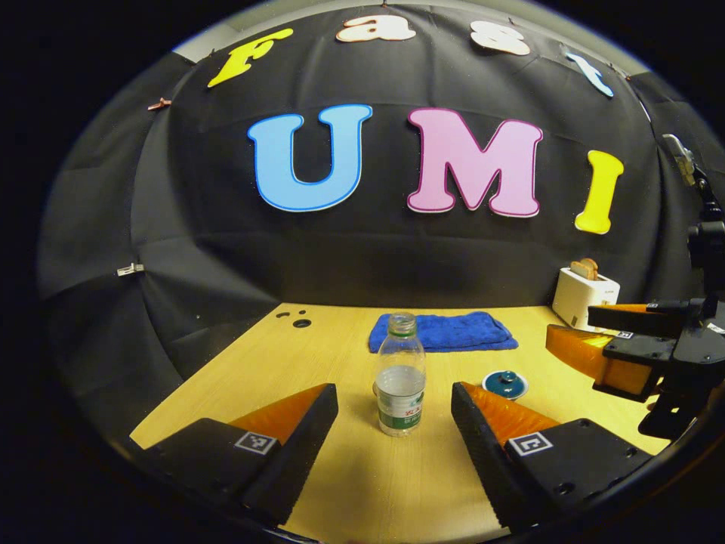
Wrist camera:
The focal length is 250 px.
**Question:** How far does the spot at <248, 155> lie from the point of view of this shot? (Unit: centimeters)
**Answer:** 55.7

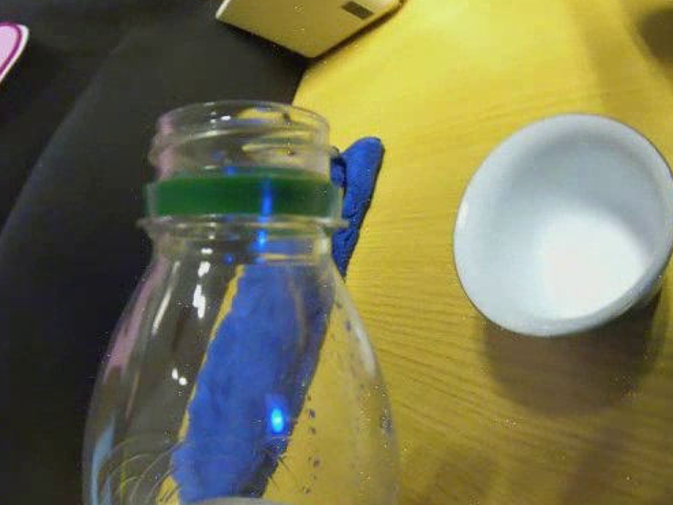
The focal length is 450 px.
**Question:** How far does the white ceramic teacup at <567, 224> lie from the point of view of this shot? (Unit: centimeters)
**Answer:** 16.0

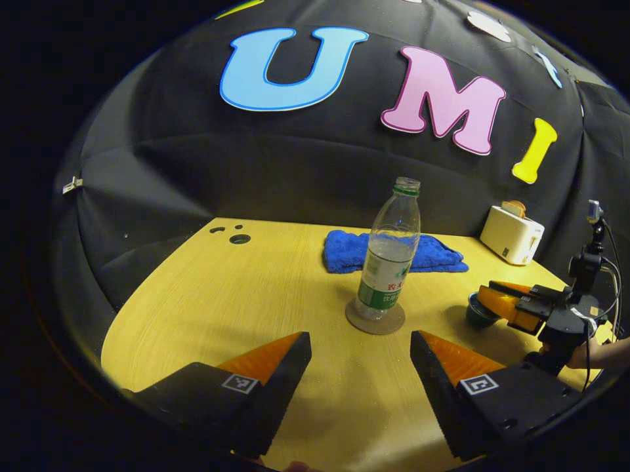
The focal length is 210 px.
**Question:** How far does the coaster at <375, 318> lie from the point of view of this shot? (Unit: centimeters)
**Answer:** 30.2

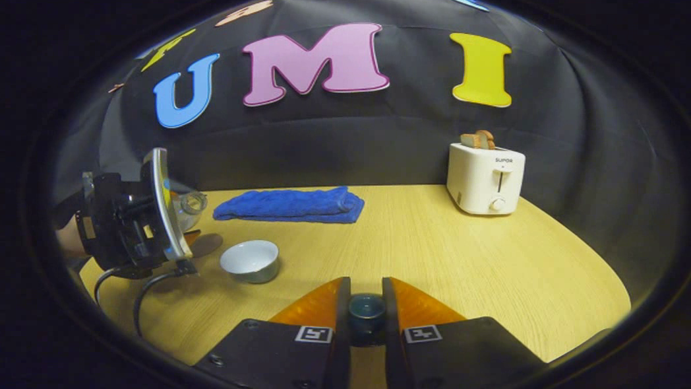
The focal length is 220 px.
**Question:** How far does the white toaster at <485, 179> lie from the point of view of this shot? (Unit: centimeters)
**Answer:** 33.3

